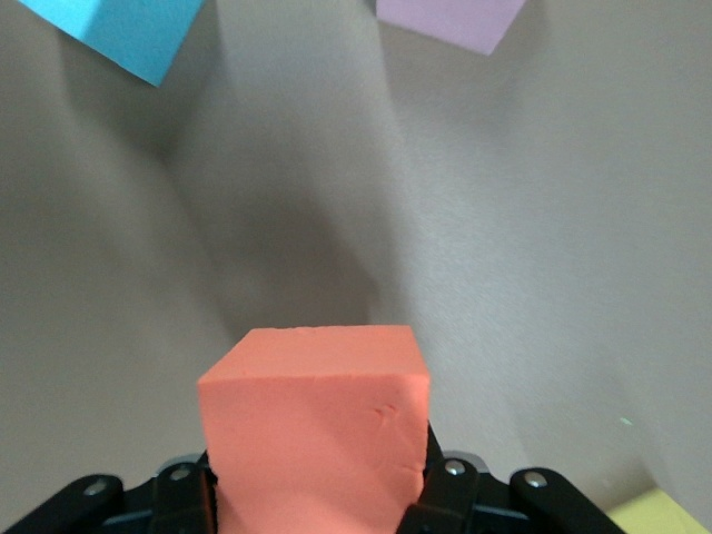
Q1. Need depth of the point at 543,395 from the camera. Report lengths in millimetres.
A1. 229 mm

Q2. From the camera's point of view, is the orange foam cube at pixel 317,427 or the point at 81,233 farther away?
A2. the point at 81,233

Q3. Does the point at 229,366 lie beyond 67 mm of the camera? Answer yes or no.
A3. yes

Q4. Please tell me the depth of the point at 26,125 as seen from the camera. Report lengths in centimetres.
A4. 22.2 cm

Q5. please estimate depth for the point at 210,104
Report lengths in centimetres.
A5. 21.7 cm

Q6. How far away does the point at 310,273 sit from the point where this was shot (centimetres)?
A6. 22.5 cm

